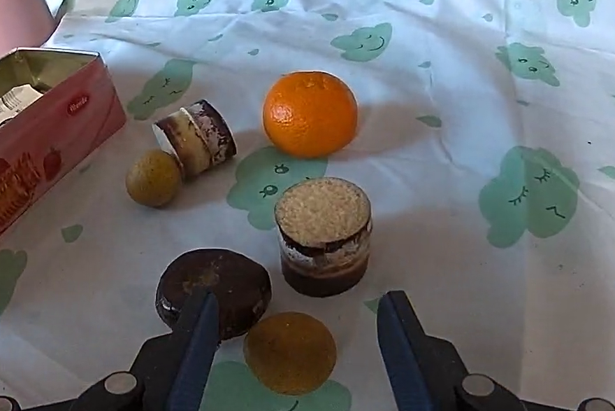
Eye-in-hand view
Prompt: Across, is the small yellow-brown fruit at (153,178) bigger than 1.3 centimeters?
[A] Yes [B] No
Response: A

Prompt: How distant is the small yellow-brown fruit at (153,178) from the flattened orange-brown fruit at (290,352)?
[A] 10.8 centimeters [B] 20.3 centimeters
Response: A

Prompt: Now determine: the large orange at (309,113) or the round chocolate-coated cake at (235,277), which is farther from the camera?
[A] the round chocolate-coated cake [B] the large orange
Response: B

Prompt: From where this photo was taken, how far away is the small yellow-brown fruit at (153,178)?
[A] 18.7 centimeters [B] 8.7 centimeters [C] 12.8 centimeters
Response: A

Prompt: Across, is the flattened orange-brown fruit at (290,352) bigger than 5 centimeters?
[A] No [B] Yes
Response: A

